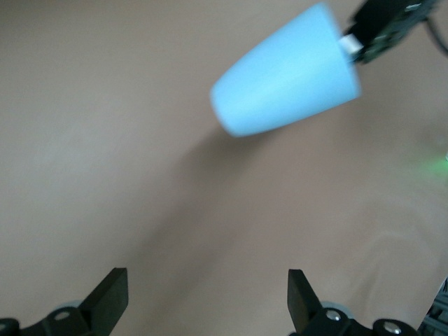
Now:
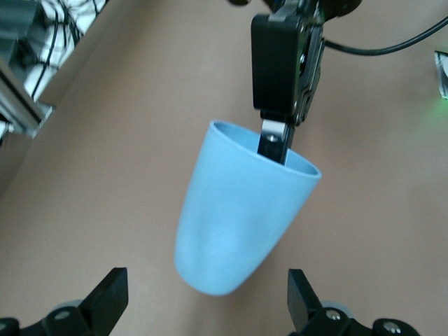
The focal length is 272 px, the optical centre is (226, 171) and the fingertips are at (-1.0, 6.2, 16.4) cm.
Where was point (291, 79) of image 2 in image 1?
[392, 16]
